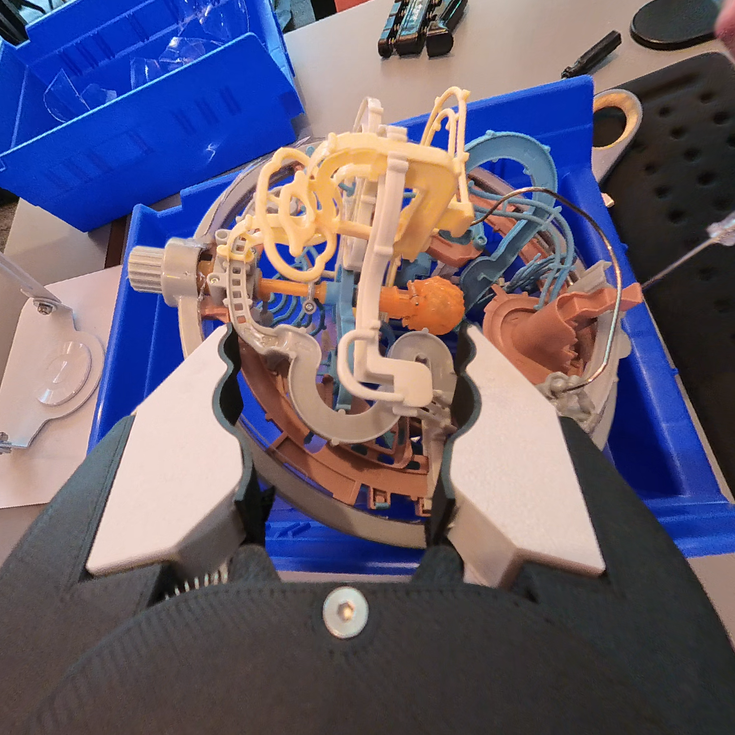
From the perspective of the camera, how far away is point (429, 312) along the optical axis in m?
0.163

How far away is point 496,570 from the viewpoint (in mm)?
66

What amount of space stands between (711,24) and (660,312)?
0.874ft

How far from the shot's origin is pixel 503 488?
2.84 inches

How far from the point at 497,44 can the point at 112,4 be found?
408 mm

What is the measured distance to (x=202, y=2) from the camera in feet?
1.262

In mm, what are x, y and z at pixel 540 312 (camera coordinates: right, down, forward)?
(78, -25, 168)

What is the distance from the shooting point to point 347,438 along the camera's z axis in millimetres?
123

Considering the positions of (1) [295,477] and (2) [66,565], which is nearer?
(2) [66,565]

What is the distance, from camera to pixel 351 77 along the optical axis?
38.2 cm

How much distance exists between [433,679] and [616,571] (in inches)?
1.40

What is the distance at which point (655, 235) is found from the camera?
0.243 m

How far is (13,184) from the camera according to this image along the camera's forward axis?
0.316m

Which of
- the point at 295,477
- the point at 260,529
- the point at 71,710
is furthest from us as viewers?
the point at 295,477

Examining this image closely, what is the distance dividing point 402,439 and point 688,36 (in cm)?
41.3

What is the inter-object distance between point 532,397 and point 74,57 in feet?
1.991

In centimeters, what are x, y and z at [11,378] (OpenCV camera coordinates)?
(-35.3, 1.1, 33.9)

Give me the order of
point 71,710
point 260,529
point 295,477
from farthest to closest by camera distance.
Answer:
1. point 295,477
2. point 260,529
3. point 71,710

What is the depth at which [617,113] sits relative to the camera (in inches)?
10.77

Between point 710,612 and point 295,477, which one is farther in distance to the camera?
point 295,477

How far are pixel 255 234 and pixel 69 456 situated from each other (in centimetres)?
30.0

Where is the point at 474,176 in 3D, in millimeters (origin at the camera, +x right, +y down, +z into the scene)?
(54, -98, 186)
